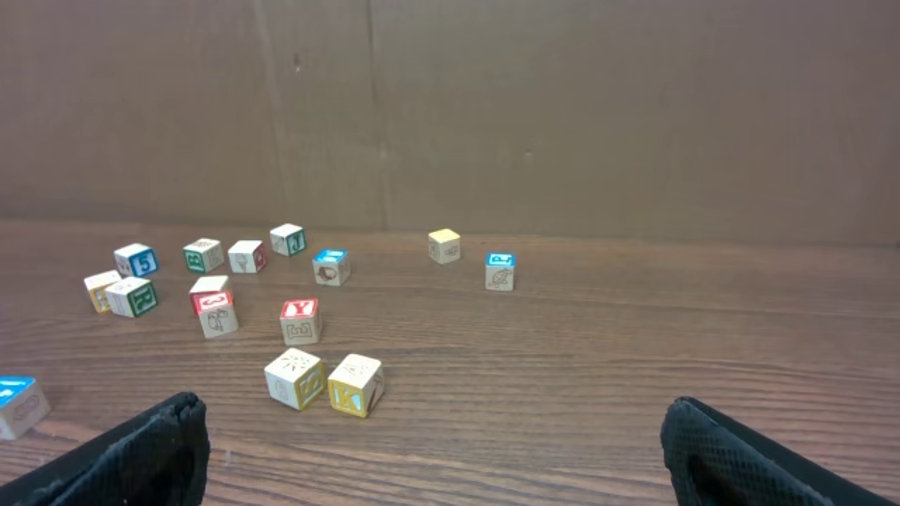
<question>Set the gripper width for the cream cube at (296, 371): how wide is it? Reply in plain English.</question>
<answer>The width of the cream cube at (296, 371) is 0.047 m.</answer>
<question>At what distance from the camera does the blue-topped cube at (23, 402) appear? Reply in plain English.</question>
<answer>The blue-topped cube at (23, 402) is at a depth of 0.326 m.</answer>
